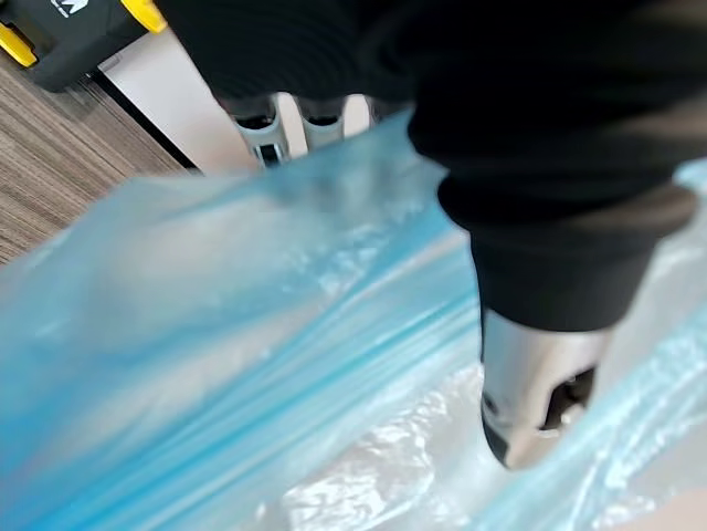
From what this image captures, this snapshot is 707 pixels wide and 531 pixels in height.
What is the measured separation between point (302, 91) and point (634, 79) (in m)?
0.052

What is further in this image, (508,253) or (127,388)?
(127,388)

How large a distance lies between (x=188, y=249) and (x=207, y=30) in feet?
0.332

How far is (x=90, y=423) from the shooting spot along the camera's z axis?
0.126 m

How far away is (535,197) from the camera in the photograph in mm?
49

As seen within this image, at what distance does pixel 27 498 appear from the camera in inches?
4.59

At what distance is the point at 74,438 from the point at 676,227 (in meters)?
0.182

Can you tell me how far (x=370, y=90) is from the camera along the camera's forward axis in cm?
5.7

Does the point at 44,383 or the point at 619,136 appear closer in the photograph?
the point at 619,136

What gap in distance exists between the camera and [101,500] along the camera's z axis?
0.419ft

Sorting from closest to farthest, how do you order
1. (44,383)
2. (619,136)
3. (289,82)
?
(619,136), (289,82), (44,383)

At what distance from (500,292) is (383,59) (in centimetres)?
4.4

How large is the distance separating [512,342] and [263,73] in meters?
0.071

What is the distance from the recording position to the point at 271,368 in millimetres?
147

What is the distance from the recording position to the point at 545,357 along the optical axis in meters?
0.065

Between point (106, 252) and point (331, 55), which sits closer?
point (331, 55)

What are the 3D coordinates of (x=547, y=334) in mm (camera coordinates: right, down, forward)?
(34, 11, 62)

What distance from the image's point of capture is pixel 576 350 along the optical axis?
2.46 inches

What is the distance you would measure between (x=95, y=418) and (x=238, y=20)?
0.470ft

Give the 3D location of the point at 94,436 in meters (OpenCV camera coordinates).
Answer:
(-0.101, 0.060, 0.126)

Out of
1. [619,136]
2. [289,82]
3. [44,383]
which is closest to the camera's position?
[619,136]

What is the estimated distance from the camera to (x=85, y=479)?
0.125 metres

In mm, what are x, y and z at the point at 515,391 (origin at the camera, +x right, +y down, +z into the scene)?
(33, 25, 73)
